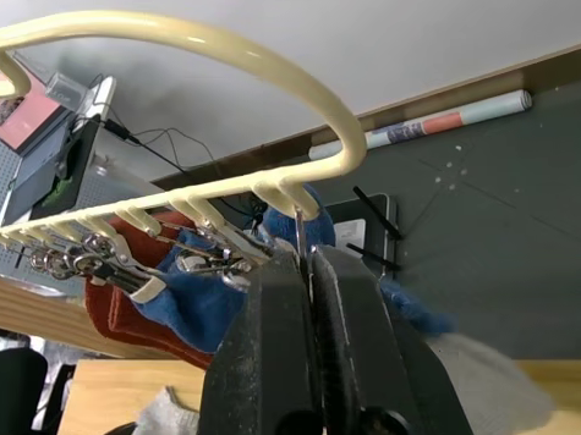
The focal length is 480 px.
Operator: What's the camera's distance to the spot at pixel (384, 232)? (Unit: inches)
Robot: 45.4 inches
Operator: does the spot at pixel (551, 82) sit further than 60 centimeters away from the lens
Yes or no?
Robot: yes
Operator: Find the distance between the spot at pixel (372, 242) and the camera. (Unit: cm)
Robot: 111.4 centimeters
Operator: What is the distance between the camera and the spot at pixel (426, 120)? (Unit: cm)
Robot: 123.2 centimeters
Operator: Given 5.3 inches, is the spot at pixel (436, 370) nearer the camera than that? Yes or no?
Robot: yes
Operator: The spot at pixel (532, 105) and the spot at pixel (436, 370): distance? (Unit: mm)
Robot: 1189 millimeters
